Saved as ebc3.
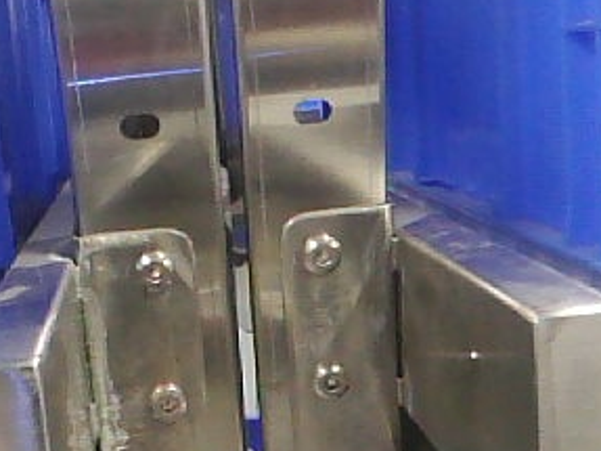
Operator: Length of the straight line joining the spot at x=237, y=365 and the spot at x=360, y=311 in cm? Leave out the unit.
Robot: 4.8
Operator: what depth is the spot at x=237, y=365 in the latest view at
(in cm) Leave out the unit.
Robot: 37.2
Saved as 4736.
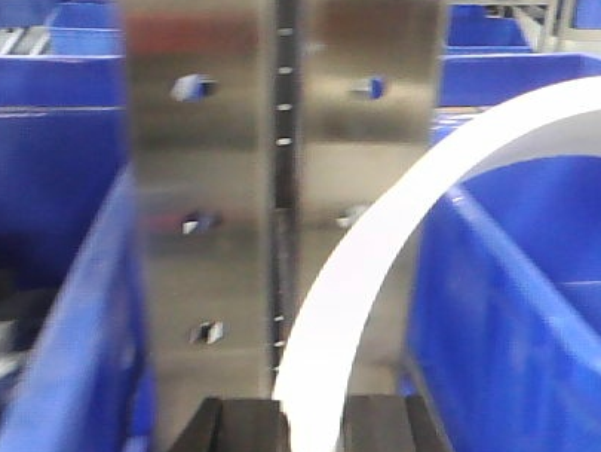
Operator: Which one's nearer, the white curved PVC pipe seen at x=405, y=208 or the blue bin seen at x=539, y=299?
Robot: white curved PVC pipe
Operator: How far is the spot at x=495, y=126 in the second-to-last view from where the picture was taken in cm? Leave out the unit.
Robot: 47.2
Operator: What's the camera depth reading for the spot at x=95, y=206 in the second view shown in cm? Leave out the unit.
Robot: 67.6
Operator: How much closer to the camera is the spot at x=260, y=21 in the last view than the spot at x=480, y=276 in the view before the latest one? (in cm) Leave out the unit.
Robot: 5.8
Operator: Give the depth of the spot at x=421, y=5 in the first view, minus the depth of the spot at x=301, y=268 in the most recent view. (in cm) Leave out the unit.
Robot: 27.4
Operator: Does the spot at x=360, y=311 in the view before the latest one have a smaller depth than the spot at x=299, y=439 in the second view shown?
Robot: no
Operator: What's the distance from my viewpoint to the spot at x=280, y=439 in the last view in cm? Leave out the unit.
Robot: 9.9
